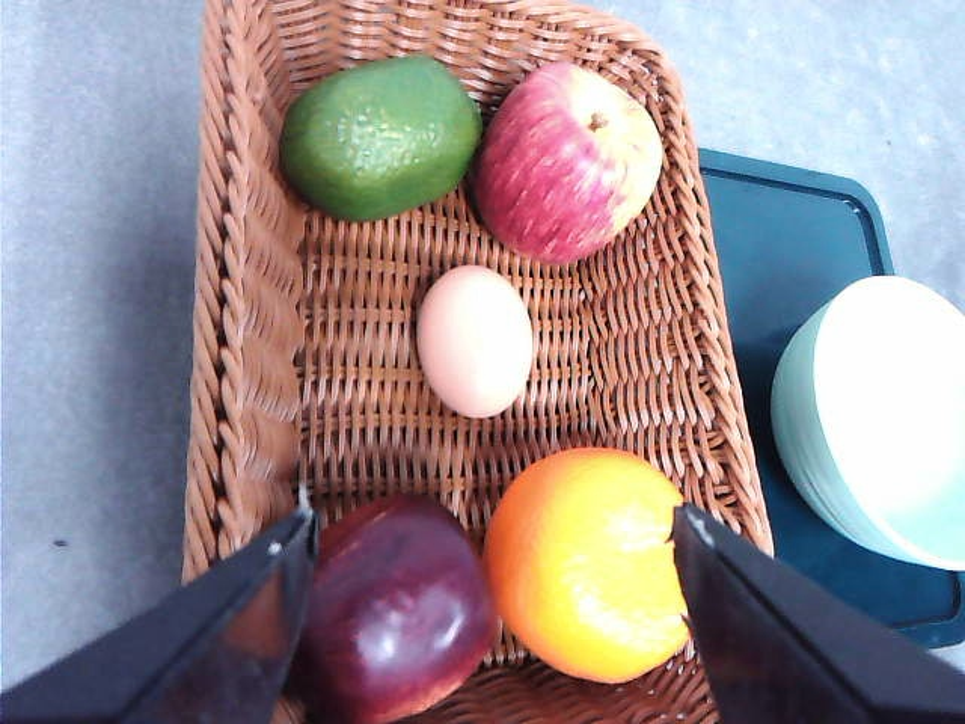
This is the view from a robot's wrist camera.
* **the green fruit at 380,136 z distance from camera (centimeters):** 24
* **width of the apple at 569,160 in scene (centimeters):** 7
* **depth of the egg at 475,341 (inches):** 10
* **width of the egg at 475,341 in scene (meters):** 0.04
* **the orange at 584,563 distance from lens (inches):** 9
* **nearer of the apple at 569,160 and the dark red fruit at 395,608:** dark red fruit
